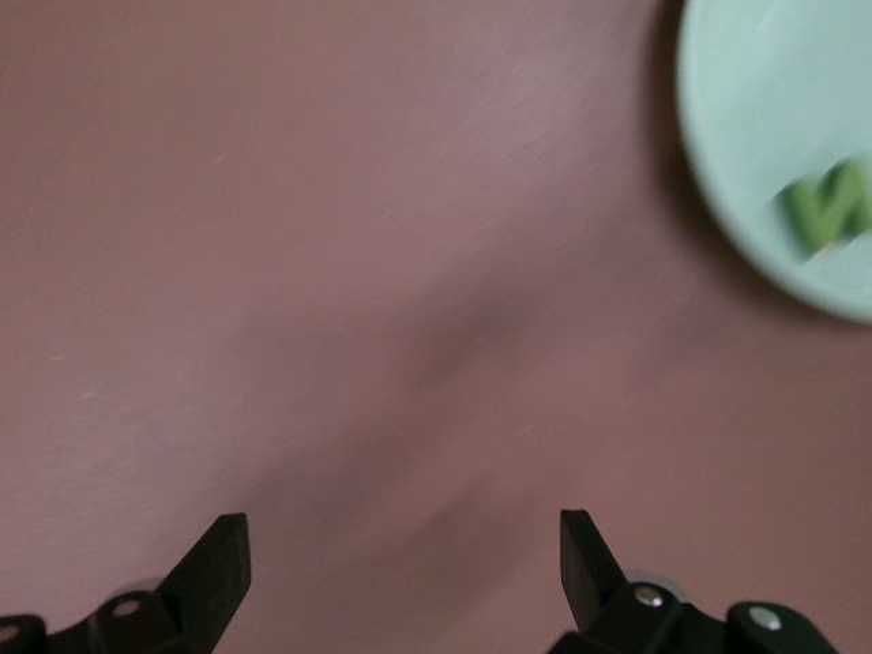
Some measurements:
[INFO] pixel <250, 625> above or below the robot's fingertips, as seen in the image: below
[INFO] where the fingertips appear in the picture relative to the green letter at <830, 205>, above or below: below
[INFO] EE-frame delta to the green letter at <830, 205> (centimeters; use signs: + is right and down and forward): (+16.9, -10.4, +5.8)
